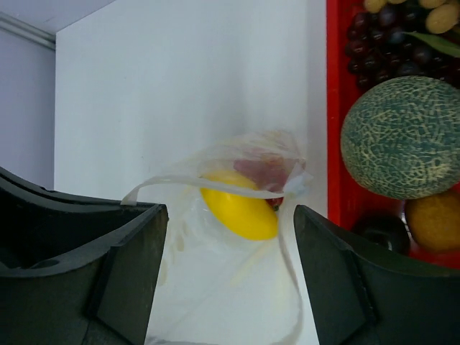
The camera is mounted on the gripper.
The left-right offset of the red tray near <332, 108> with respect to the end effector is 11.2 cm to the right.
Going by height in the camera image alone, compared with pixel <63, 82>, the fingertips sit lower.
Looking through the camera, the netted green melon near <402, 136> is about 23.2 cm away.
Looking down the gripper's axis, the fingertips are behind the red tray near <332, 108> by 17.3 cm.
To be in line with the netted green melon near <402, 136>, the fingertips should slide 14.3 cm to the right.
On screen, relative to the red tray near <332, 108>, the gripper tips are lower.
